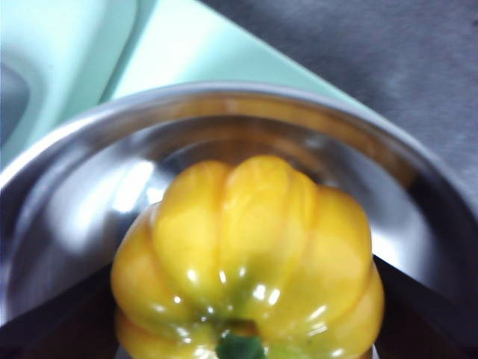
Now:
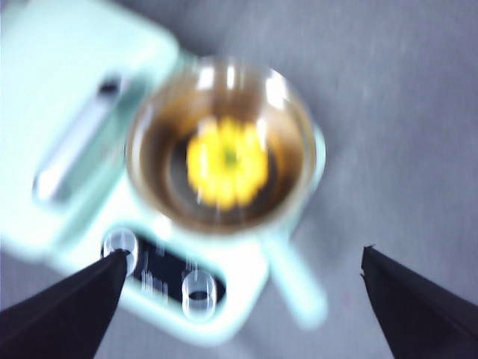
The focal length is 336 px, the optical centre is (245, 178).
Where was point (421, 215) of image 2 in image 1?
out of view
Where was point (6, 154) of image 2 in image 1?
out of view
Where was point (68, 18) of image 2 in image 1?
out of view
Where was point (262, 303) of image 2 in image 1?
out of view
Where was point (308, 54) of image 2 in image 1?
out of view
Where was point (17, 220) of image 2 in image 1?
out of view
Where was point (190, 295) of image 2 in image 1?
out of view
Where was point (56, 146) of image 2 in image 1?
out of view
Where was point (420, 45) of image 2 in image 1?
out of view
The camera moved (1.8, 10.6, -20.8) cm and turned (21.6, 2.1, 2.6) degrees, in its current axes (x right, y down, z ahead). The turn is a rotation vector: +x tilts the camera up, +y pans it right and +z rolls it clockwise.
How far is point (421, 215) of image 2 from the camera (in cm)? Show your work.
Same point in image 1: out of view, so can't triangulate
Estimated depth ≈ 41.7 cm
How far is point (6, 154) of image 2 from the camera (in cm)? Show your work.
Same point in image 1: out of view, so can't triangulate
Estimated depth ≈ 30.3 cm
